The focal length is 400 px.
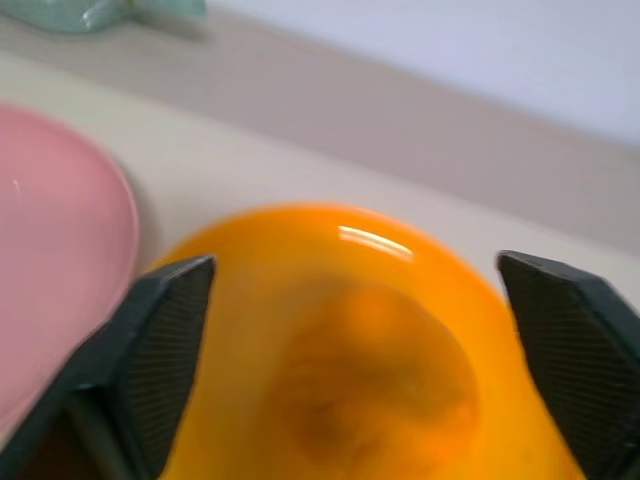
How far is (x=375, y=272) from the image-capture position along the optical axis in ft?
0.704

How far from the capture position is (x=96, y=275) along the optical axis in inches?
6.60

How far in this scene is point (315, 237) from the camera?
22.0 cm

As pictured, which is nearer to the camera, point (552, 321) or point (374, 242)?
point (552, 321)

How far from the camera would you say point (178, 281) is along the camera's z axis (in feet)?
0.255

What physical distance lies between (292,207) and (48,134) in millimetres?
132

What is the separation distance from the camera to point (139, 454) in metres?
0.062

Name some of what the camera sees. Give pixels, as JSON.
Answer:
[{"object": "fruit", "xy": [370, 371]}]

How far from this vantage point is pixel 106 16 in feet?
1.078

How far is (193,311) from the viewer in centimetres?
8.4

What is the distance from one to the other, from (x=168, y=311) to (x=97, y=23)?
13.99 inches

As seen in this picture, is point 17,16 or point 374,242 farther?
point 17,16

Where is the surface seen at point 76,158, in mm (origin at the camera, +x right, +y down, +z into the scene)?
(-121, -41, 198)

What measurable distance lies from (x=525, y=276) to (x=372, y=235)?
139mm

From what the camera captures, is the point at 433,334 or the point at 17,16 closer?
the point at 433,334

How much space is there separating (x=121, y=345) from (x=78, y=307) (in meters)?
0.120

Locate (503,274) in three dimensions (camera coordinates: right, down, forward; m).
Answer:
(0.047, 0.009, 0.097)

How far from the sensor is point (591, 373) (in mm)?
66
